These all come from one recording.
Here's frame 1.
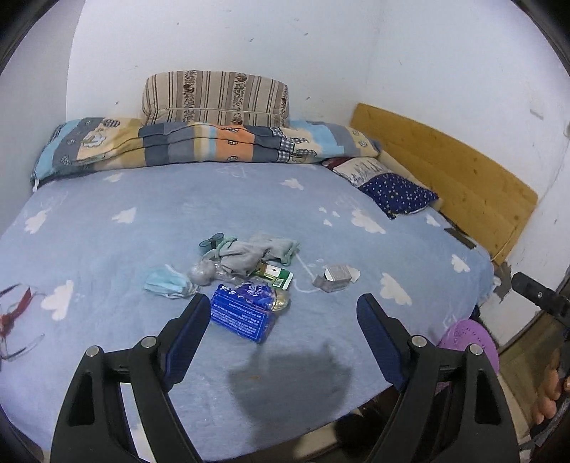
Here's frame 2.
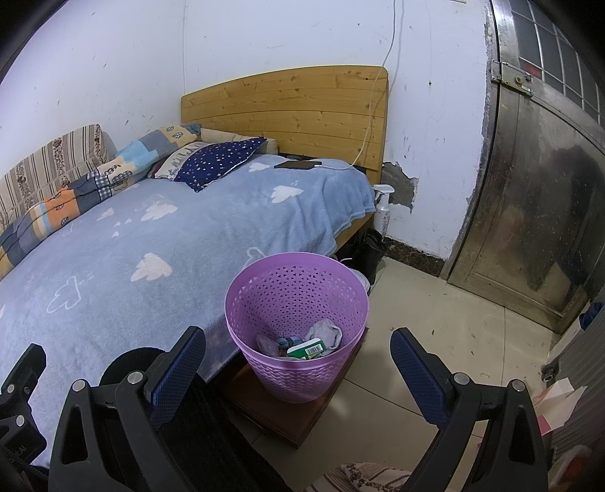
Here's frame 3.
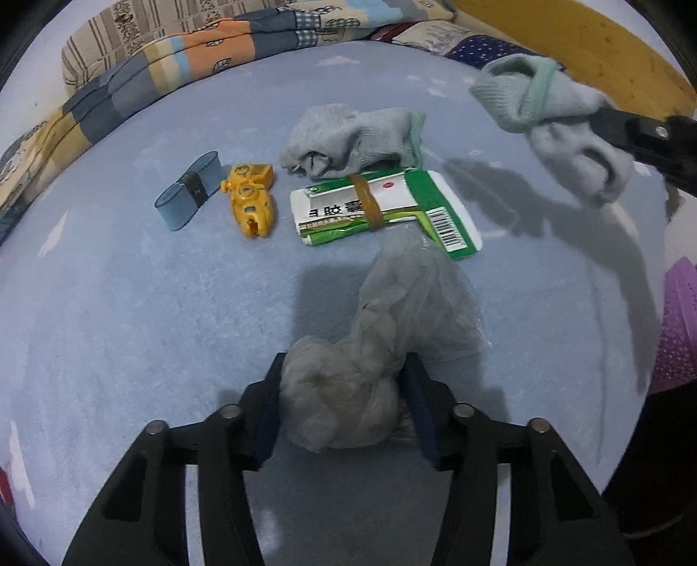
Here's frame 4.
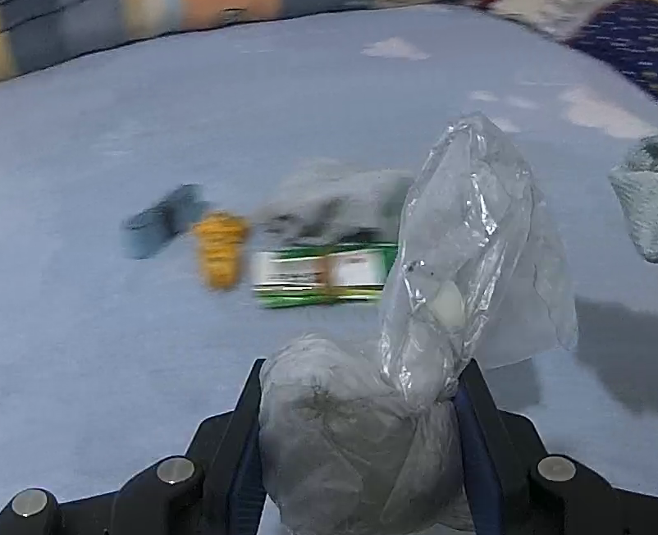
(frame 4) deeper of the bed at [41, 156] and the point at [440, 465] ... bed at [41, 156]
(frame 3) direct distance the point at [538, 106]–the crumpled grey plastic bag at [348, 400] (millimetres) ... 137
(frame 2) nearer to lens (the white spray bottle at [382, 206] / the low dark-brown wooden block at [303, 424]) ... low dark-brown wooden block
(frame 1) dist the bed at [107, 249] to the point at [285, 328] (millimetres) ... 410
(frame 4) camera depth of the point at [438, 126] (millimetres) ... 476
